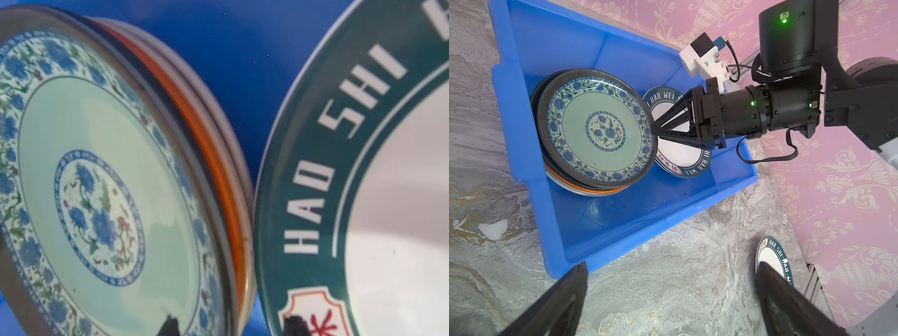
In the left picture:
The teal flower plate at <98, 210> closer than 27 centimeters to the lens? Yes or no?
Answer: Yes
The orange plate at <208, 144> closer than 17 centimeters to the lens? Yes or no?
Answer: Yes
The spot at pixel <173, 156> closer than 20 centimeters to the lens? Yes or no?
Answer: Yes
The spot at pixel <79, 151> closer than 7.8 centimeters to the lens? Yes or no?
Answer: No
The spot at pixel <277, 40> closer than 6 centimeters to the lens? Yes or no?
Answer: No
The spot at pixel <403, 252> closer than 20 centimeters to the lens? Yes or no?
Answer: Yes
